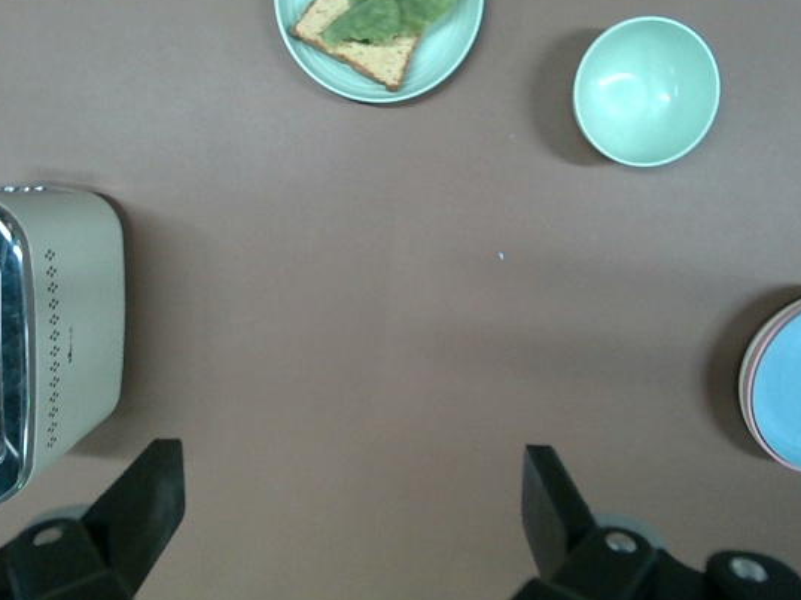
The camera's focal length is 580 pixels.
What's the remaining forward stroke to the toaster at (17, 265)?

About 26.5 cm

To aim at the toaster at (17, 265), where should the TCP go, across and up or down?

26.8 cm to the left; 3.3 cm up

